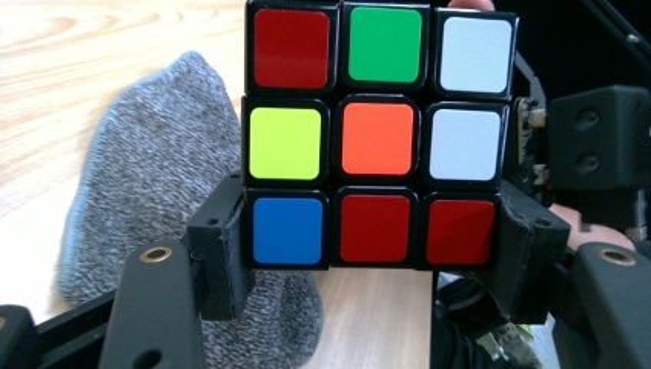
In this picture, how far from the camera is the spot at (43, 152)? Tell me briefly.
Answer:
The depth of the spot at (43, 152) is 16.4 cm.
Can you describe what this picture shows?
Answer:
A black-framed puzzle cube with colourful squares is held between two dark gripper jaws above a light wooden surface with a grey cloth item on it.
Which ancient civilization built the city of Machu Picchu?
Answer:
The Inca civilization built Machu Picchu.
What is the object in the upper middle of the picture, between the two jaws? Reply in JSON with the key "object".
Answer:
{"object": "puzzle cube"}
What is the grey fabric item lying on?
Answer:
a light wooden surface
